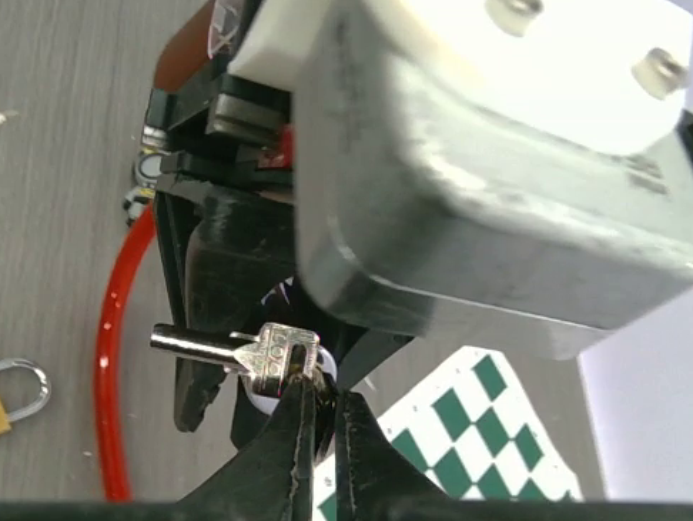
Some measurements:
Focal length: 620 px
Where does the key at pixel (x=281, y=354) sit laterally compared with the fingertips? Left: 1.1 centimetres
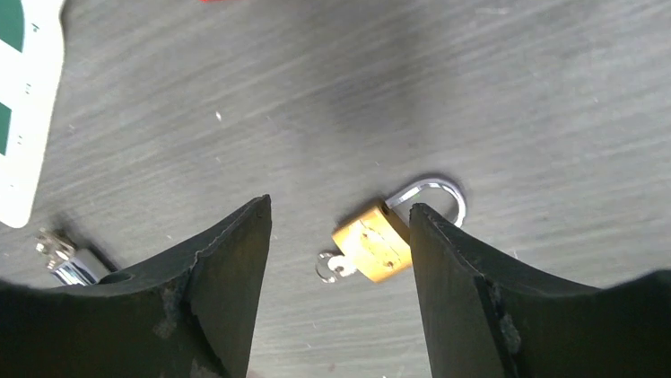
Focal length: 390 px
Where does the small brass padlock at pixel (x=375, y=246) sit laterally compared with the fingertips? Right: 1.8 centimetres
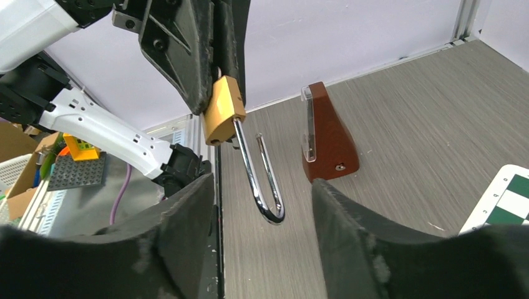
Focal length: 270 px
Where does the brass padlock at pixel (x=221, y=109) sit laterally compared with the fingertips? Left: 1.9 centimetres
